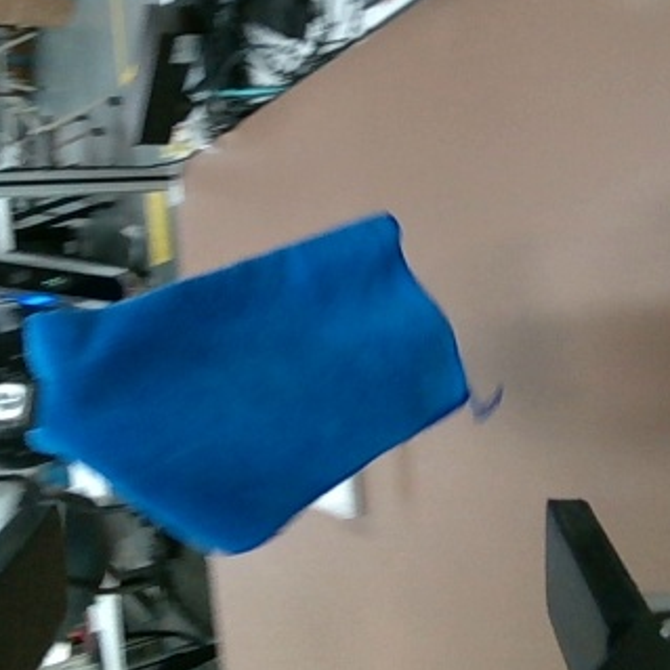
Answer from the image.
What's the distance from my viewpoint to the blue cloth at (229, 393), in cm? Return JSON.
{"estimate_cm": 40.7}
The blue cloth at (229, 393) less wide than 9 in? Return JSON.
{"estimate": true}
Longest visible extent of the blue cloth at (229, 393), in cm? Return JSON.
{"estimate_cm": 22.4}
